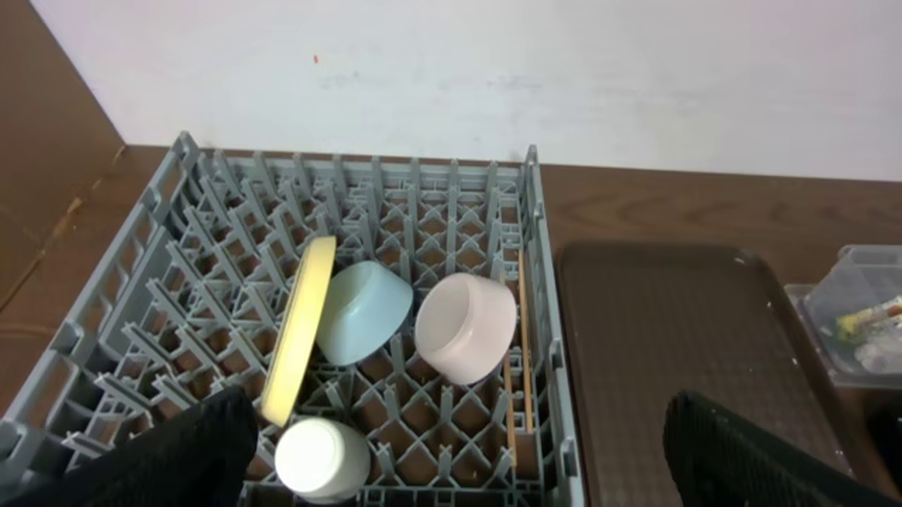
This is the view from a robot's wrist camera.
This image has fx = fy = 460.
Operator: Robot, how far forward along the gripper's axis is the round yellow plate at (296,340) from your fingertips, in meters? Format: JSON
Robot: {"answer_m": 0.222}
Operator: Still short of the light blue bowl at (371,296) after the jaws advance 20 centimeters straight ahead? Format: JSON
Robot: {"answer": true}
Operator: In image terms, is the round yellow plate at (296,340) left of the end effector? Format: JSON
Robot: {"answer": true}
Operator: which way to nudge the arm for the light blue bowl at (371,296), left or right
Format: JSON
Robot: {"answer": "left"}
